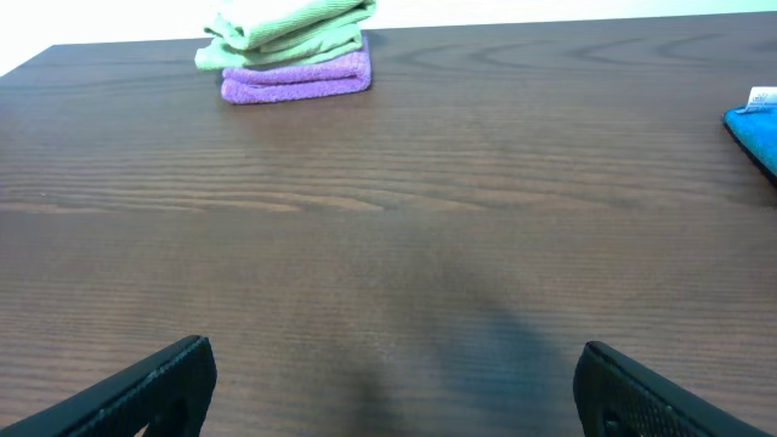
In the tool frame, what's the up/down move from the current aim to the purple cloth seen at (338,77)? A correction of 2.6 cm up.
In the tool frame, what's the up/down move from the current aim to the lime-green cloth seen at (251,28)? A correction of 7.1 cm up.
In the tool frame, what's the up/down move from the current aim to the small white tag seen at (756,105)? A correction of 1.6 cm up.
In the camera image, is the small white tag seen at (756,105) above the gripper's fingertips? Yes.
